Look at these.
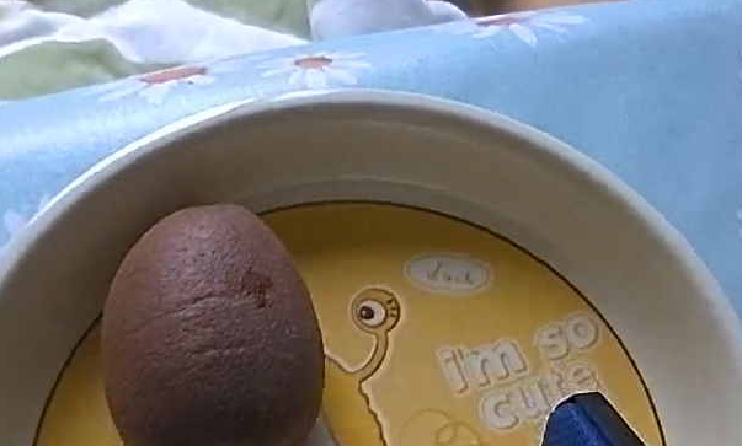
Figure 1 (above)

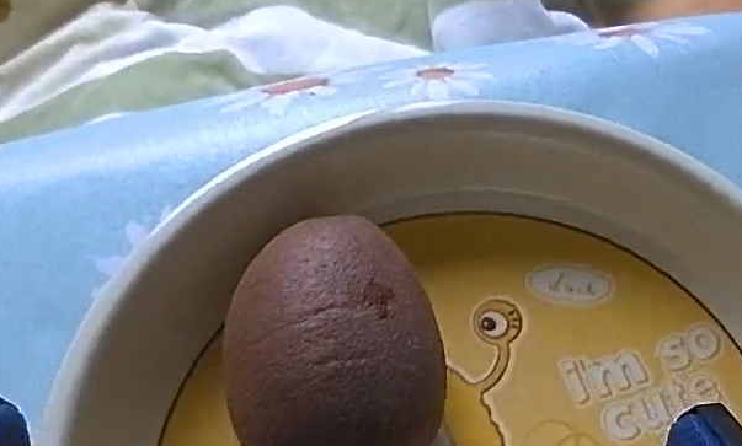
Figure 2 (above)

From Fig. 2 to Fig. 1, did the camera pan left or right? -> right
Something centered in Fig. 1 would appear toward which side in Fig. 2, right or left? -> right
